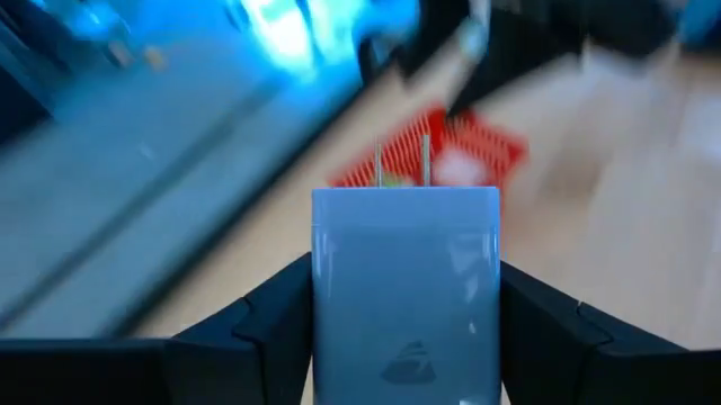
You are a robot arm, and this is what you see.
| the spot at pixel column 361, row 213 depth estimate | 0.088 m. |
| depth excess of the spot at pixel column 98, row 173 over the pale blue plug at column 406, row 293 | 1.716 m. |
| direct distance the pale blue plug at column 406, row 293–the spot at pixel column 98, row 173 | 2.182 m. |
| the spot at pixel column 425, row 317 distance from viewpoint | 0.085 m. |
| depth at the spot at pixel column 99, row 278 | 1.417 m. |
